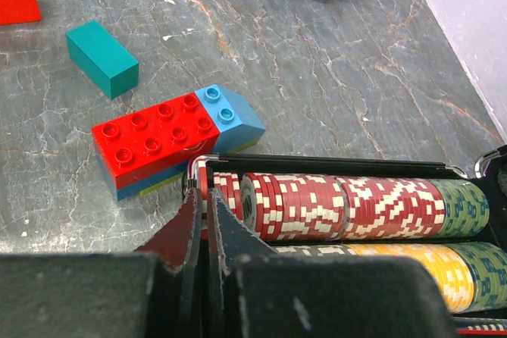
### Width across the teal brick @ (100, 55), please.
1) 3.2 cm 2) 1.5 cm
1

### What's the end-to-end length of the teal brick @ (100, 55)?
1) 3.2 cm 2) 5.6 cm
2

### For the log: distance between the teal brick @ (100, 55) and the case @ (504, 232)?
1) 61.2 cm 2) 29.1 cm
2

